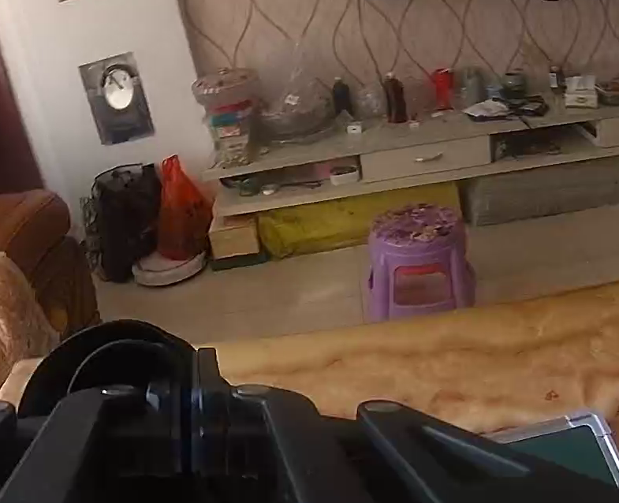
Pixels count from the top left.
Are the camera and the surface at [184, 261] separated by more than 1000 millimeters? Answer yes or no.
yes

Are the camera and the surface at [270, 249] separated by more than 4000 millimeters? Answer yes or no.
no

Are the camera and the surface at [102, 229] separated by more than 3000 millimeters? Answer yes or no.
no

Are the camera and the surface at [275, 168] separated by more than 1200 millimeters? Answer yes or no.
yes

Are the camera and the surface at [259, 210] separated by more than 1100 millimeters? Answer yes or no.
yes

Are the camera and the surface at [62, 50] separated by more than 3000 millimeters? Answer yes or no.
no

